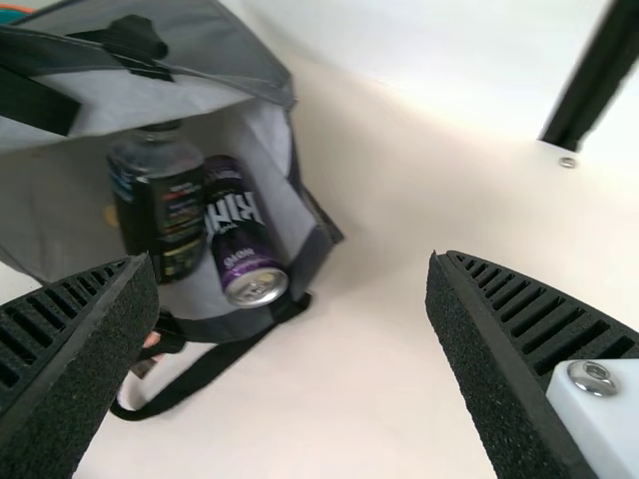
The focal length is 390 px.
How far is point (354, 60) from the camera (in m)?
0.50
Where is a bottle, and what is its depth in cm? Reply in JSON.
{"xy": [156, 169], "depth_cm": 28.8}
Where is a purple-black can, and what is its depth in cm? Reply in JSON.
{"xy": [254, 279], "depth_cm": 31.7}
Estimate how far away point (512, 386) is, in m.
0.07
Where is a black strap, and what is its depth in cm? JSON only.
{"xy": [32, 104], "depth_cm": 20.6}
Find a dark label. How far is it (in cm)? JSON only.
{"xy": [161, 210], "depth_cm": 30.5}
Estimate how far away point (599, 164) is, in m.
0.41
